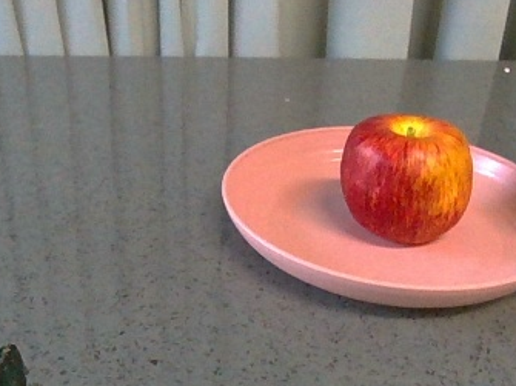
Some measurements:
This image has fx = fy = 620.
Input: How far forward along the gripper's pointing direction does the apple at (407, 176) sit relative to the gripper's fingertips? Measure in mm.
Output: 203
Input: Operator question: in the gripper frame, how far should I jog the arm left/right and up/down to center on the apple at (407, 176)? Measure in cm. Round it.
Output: right 9, down 6
